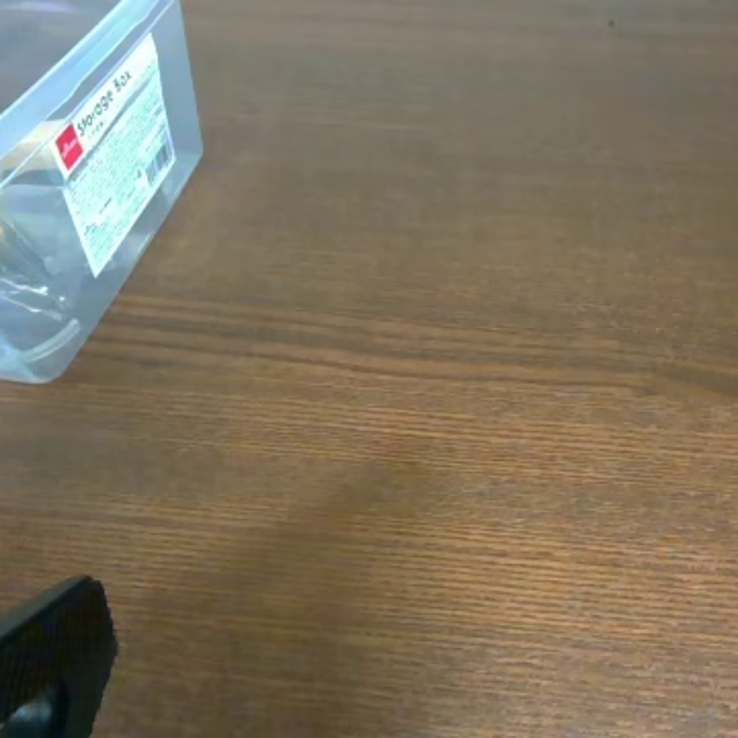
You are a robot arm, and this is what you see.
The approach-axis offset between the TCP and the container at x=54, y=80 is 15.0cm.
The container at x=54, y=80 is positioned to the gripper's left.
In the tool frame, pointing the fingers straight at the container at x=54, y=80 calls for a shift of 11.4cm left and 6.7cm up.
